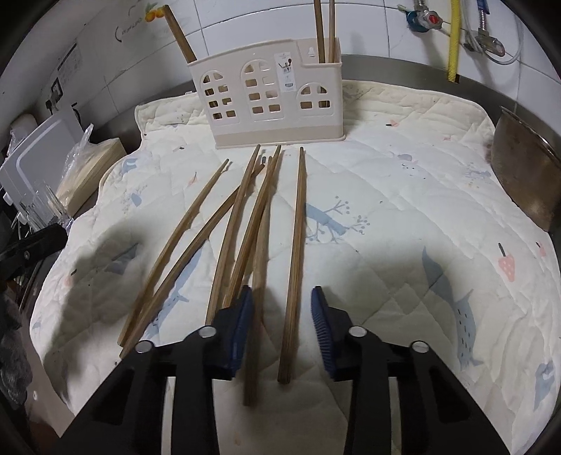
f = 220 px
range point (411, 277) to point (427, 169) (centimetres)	15.0
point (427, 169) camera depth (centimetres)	19.5
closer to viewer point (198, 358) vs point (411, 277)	point (198, 358)
